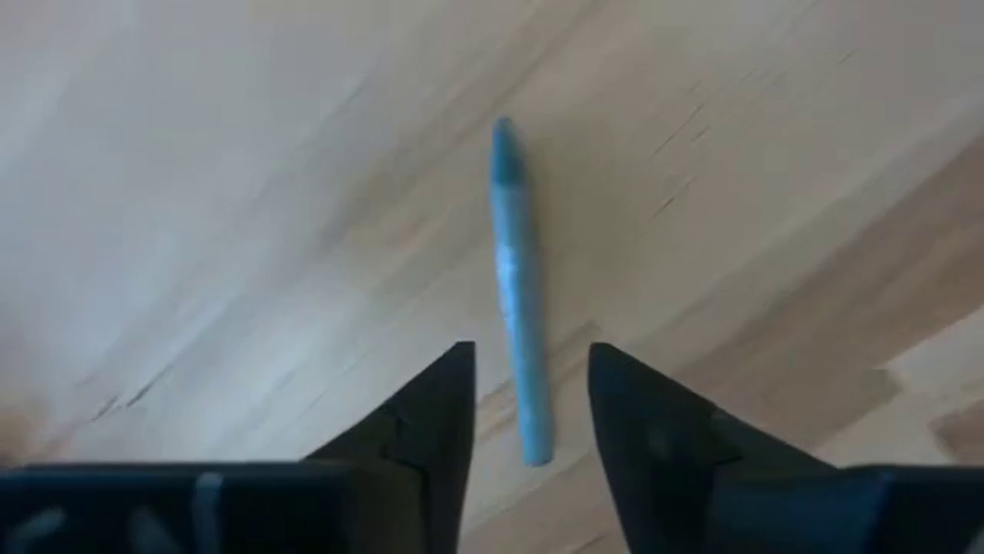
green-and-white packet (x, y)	not in the image
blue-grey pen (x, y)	column 518, row 293
